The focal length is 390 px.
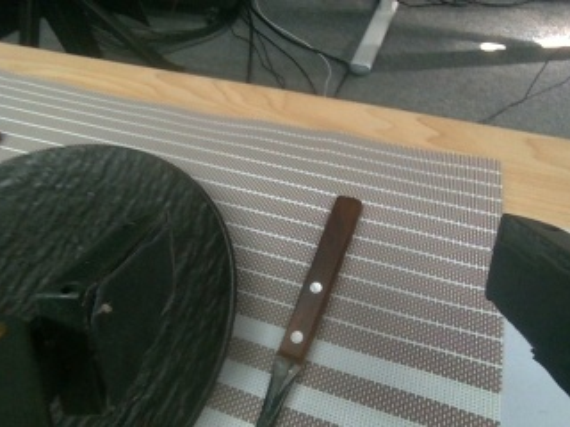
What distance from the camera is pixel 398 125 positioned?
0.983 feet

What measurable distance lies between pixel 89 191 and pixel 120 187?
0.76 inches

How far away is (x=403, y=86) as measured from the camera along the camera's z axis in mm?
1241

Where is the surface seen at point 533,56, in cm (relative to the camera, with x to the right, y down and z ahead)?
(84.3, -53.5, 128.8)

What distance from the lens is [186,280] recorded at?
0.651 feet

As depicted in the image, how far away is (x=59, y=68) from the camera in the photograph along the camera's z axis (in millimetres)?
365

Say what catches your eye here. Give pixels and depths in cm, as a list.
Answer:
- plate (48,241): 22.2 cm
- fork handle (317,280): 20.1 cm

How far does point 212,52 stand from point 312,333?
1418mm

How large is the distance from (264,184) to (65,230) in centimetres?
12.0

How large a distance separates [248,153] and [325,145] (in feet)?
0.178

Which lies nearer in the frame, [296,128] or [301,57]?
[296,128]

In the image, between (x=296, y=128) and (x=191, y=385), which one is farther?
(x=296, y=128)

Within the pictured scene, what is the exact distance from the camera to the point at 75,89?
334mm

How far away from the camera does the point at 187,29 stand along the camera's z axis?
4.776ft

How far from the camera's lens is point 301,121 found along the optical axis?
30.4 centimetres

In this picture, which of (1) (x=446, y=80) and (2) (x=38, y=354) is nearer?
(2) (x=38, y=354)

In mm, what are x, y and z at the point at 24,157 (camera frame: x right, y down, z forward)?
(-163, -35, 243)

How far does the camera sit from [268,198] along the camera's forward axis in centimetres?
24.4
